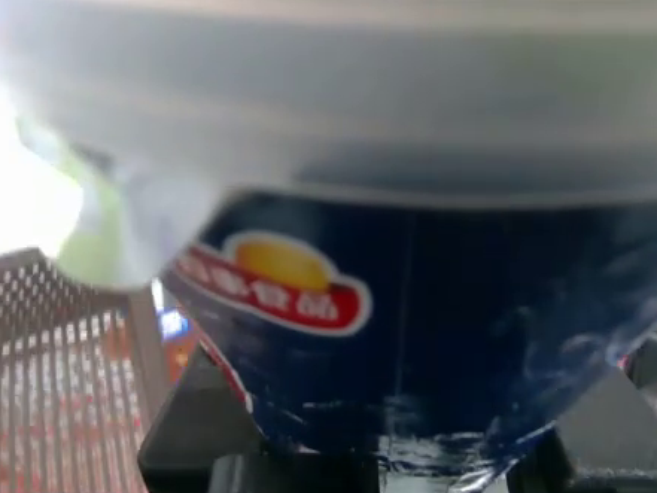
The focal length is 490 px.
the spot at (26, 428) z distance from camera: 40.1 cm
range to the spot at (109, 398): 41.5 cm
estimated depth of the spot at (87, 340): 43.7 cm
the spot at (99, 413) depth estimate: 40.9 cm
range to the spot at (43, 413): 40.7 cm
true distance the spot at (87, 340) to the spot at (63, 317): 3.1 cm
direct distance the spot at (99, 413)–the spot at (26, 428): 5.7 cm
